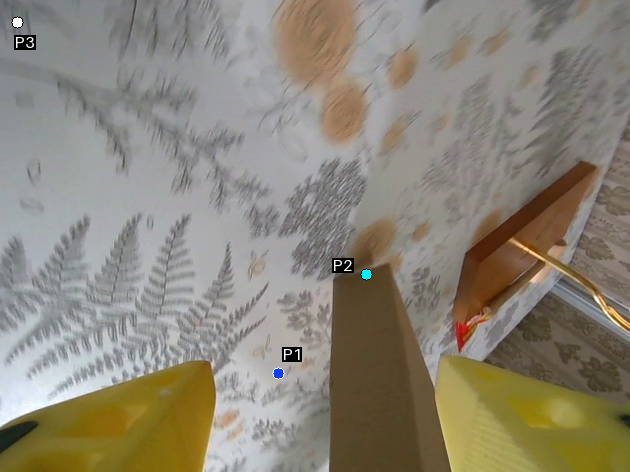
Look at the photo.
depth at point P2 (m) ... 0.258
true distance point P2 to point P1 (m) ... 0.101
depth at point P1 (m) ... 0.282
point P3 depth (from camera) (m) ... 0.099
